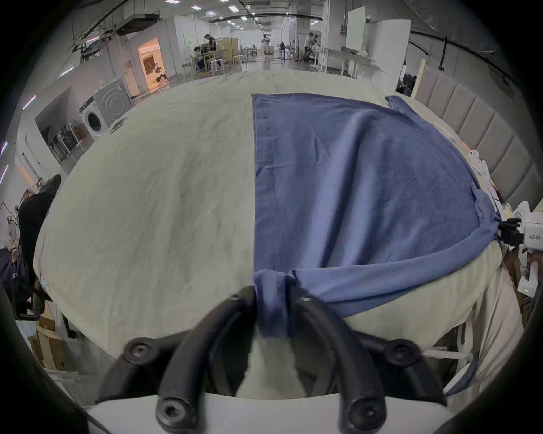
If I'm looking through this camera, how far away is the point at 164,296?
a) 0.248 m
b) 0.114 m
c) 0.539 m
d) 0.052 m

b

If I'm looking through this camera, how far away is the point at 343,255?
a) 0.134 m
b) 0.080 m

a

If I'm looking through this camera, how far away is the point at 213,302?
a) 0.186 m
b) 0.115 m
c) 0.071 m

b

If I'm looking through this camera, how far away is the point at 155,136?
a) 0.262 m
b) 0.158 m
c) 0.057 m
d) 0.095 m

a

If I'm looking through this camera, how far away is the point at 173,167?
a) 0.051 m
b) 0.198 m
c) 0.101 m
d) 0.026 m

b

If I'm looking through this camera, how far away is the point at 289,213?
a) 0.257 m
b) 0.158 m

b

